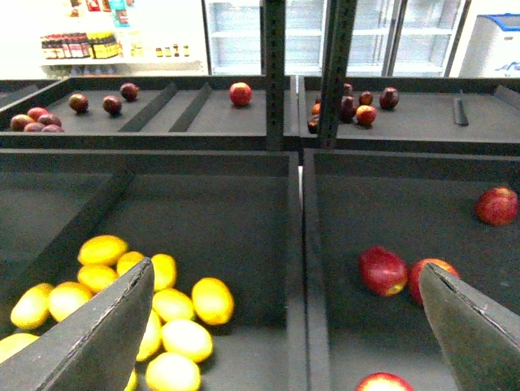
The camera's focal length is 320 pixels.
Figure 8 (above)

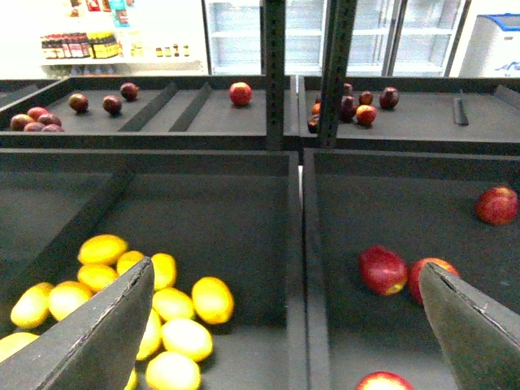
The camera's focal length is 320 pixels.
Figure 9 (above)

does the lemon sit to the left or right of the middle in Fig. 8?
left
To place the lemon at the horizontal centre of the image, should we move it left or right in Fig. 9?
right
